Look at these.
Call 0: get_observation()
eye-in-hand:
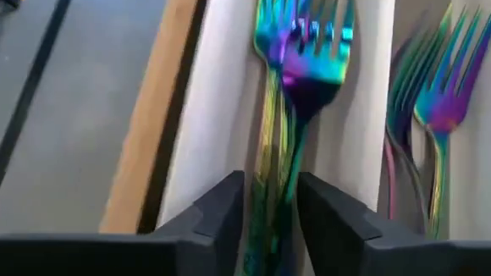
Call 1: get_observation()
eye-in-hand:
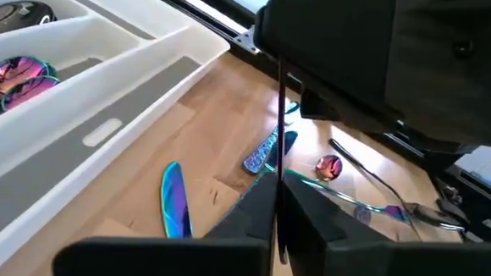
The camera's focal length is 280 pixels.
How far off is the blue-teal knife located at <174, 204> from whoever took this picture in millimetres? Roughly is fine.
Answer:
about 210mm
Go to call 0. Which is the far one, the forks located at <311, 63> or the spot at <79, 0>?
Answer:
the spot at <79, 0>
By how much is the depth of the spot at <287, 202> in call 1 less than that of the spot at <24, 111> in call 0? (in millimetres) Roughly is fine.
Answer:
1144mm
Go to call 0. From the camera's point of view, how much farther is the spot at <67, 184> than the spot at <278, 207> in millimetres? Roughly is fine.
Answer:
about 1035mm
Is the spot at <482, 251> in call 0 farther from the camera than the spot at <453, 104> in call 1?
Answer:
no
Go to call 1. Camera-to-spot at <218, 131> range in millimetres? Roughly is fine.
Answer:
about 308mm
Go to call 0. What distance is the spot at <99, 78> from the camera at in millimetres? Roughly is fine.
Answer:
about 1248mm
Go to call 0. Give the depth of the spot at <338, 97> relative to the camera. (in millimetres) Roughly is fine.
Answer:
about 101mm
